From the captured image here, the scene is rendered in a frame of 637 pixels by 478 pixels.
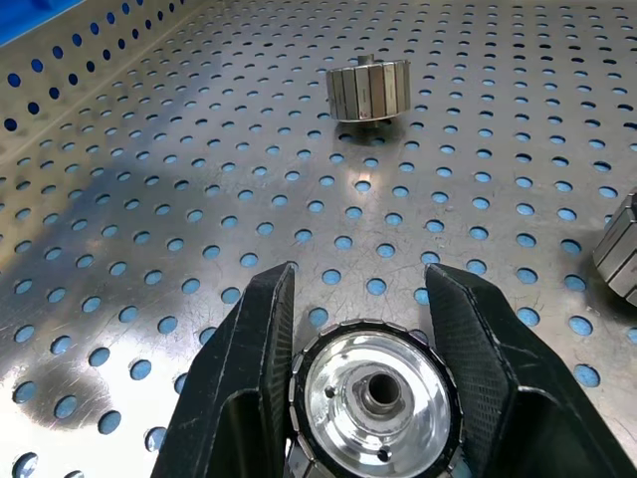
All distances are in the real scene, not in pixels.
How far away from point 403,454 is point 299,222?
8.8cm

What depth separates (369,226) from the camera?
143 millimetres

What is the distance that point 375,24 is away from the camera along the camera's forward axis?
0.260 metres

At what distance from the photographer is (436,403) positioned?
0.278ft

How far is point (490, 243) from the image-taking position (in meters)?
0.134

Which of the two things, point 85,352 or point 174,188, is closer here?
point 85,352

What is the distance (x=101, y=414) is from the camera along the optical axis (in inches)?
4.20

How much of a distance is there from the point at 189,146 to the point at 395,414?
0.151 meters

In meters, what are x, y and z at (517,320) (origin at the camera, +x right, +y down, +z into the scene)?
(0.039, 0.015, 0.074)

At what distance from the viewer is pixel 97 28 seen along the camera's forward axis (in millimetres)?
227

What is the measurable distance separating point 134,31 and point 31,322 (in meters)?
0.211

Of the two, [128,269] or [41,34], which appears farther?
[41,34]

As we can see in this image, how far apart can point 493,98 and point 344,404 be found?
0.174 metres

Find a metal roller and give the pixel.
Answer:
(371, 399)

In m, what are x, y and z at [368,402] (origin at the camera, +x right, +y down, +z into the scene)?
(0.012, 0.035, 0.084)

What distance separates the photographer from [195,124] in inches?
7.74

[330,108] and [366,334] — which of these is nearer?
[366,334]

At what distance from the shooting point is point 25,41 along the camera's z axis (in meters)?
0.188
